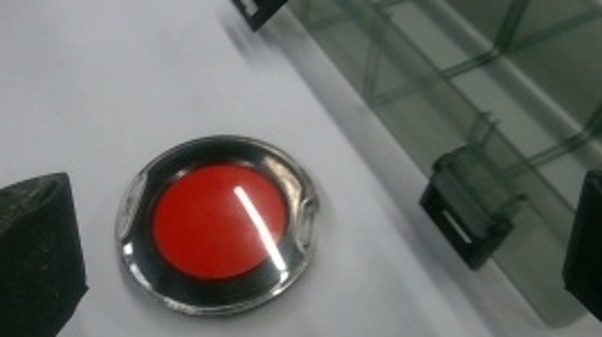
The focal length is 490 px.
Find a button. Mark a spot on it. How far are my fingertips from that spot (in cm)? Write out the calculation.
Where the fingertips would meet: at (325, 226), depth ≈ 11.2 cm
Button: at (221, 223), depth ≈ 14.8 cm
Ahead = object depth − fingertip depth = 14.8 − 11.2 = 3.6 cm
Right of the fingertips ≈ -2.9 cm
Down from the fingertips ≈ 0.1 cm
Straight-line distance = √(ahead² + right² + down²) = √(3.6² + (-2.9)² + 0.1²) = 4.6 cm
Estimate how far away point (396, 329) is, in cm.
13.6
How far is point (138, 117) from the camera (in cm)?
18.1
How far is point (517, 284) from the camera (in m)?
0.138
